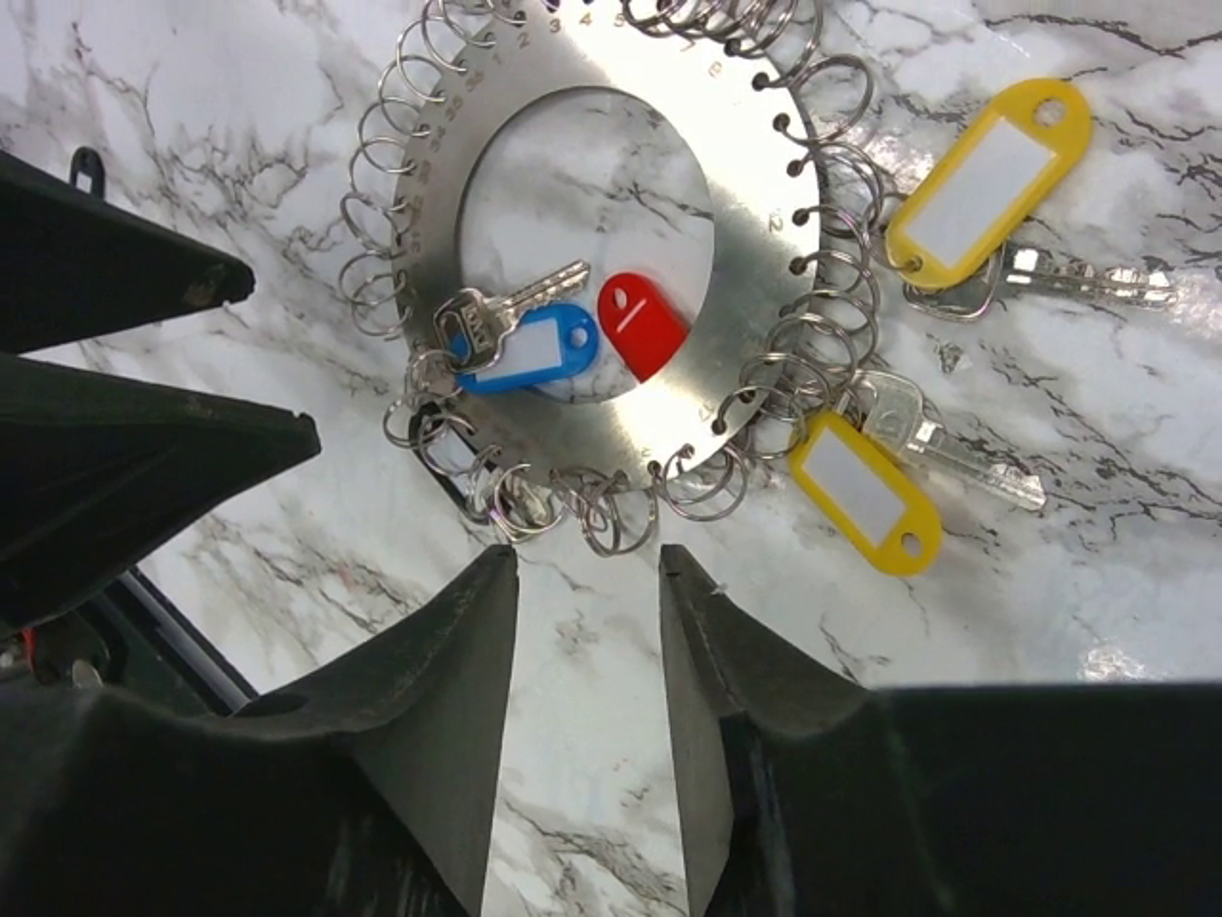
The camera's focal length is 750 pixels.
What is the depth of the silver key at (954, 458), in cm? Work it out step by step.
Physical size ≈ 4.2 cm
Endpoints: (875, 398), (1019, 507)
Size in pixels = √((1019 − 875)² + (507 − 398)²) = 181 px
Depth = focal length × physical size ÷ size in pixels = 750 × 4.2 ÷ 181 = 17.4 cm
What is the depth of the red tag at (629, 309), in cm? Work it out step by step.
Physical size ≈ 2.9 cm
Endpoints: (607, 279), (668, 360)
Size in pixels = √((668 − 607)² + (360 − 279)²) = 101 px
Depth = focal length × physical size ÷ size in pixels = 750 × 2.9 ÷ 101 = 21.5 cm
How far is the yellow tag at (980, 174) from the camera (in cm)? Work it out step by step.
Physical size ≈ 2.2 cm
Endpoints: (953, 149), (1024, 215)
Size in pixels = √((1024 − 953)² + (215 − 149)²) = 97 px
Depth = focal length × physical size ÷ size in pixels = 750 × 2.2 ÷ 97 = 17.0 cm
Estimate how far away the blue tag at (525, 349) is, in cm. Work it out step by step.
Physical size ≈ 1.9 cm
Endpoints: (519, 323), (535, 384)
Size in pixels = √((535 − 519)² + (384 − 323)²) = 63 px
Depth = focal length × physical size ÷ size in pixels = 750 × 1.9 ÷ 63 = 22.6 cm
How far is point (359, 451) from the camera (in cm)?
27.8
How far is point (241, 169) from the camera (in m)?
0.28
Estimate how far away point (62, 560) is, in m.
0.17
